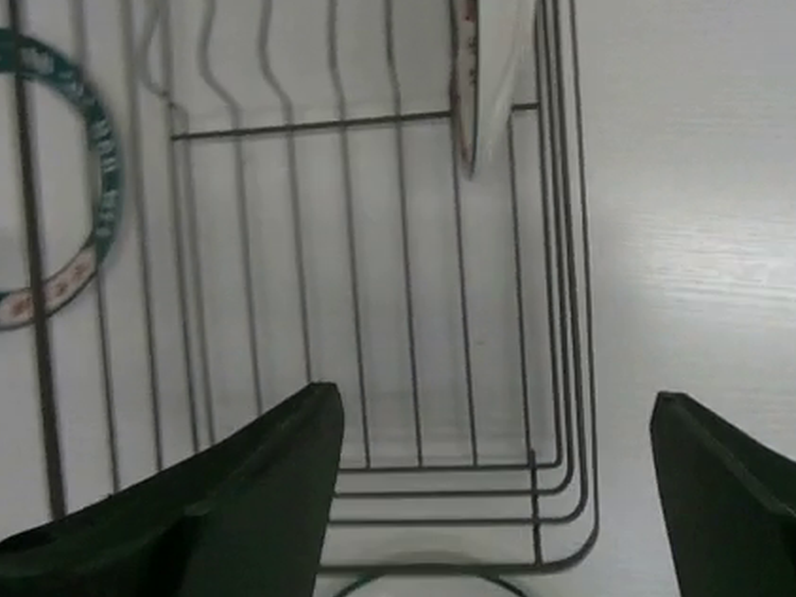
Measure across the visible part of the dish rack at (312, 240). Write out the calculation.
Physical size ≈ 26.8 cm
Edges: (128, 211), (583, 183)
Apparent size = √((583 - 128)² + (211 - 183)²) = 456 px
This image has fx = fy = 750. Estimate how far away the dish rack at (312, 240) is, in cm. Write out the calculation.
Distance = focal length · physical size / apparent size = 750 · 26.8 / 456 = 44.1 cm
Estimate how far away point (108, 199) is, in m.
0.434
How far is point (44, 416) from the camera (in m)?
0.452
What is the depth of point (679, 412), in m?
0.121
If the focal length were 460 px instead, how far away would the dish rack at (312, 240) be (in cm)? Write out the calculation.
Distance = focal length · physical size / apparent size = 460 · 26.8 / 456 = 27.0 cm
